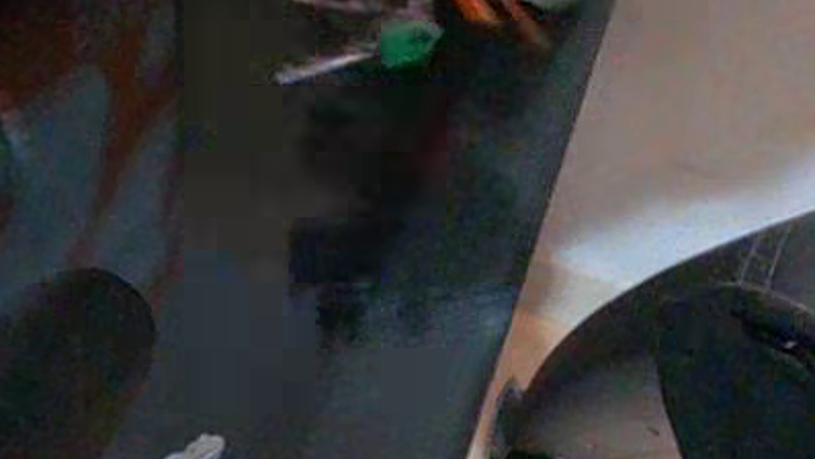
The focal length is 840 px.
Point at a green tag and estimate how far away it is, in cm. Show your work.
Location: (408, 39)
Endpoints: (379, 44), (435, 44)
Apparent span = 435 - 379 = 56 px
Real span ≈ 1.7 cm
Distance = focal length · real span / apparent span = 840 · 1.7 / 56 = 25.5 cm
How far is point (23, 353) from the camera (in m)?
0.075
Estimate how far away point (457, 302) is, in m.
0.223
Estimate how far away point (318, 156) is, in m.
0.241
